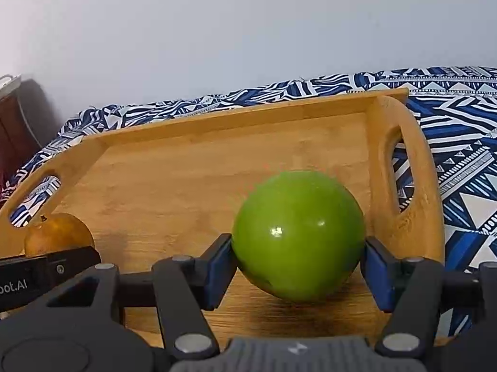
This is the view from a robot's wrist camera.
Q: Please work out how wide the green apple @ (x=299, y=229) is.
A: Around 0.046 meters
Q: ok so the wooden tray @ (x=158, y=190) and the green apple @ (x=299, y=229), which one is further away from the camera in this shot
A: The wooden tray
